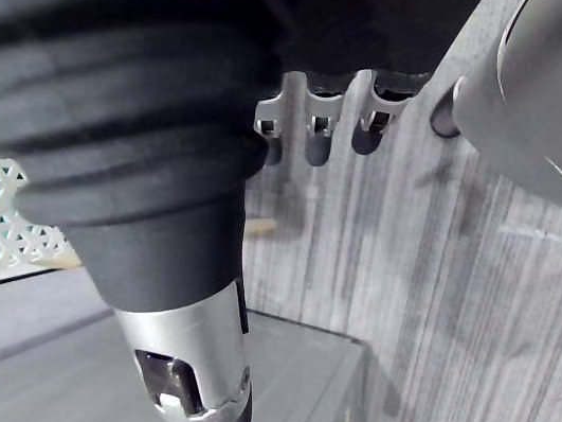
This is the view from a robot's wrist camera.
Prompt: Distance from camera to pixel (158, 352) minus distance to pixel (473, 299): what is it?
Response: -19 inches.

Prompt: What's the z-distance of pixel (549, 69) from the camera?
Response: 6 inches.

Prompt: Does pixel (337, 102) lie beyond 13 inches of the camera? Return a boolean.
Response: False

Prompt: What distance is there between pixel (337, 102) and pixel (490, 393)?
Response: 25 inches.

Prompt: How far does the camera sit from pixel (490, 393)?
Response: 22 inches.

